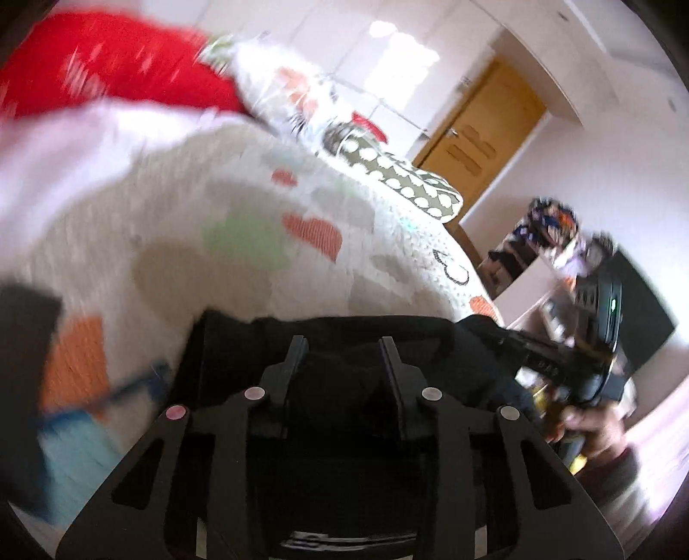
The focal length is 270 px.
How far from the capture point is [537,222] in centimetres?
171.1

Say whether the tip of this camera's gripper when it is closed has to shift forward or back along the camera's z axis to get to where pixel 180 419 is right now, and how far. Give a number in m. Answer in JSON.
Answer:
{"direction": "back", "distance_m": 0.070}

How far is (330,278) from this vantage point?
1.001 feet

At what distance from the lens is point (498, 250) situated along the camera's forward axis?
2088 mm

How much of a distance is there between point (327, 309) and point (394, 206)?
1.450ft

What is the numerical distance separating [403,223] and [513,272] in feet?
5.99

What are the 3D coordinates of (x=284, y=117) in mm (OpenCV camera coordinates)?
(-130, -377, 517)

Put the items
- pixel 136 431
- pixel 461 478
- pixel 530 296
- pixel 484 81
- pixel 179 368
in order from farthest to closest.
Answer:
pixel 484 81 > pixel 530 296 > pixel 179 368 > pixel 136 431 > pixel 461 478

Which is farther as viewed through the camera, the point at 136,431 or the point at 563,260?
the point at 563,260

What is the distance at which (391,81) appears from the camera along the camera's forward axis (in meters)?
1.58

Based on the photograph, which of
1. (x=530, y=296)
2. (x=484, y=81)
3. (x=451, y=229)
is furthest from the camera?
(x=451, y=229)

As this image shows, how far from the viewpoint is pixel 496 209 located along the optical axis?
2.59 metres

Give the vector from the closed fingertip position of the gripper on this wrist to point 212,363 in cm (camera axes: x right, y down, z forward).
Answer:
(-8.3, 1.9, 2.1)

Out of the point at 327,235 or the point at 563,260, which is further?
the point at 563,260

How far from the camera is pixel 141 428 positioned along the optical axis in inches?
4.19

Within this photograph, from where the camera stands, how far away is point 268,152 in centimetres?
45.7

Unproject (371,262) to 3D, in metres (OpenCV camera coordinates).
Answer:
(0.043, -0.027, 0.378)

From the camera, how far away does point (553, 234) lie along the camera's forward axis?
1544 millimetres

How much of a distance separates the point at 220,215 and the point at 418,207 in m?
0.58

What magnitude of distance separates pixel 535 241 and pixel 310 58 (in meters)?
2.27

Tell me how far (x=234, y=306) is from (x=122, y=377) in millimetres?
113

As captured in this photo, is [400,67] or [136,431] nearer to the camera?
[136,431]

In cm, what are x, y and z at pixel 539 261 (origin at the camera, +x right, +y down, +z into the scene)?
(131.6, -13.5, 140.0)

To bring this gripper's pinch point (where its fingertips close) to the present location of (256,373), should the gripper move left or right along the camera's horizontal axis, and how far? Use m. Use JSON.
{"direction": "left", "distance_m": 0.055}

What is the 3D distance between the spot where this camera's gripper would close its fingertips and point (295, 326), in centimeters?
9.4

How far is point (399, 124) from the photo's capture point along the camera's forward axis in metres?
1.83

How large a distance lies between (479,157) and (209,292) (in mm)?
3182
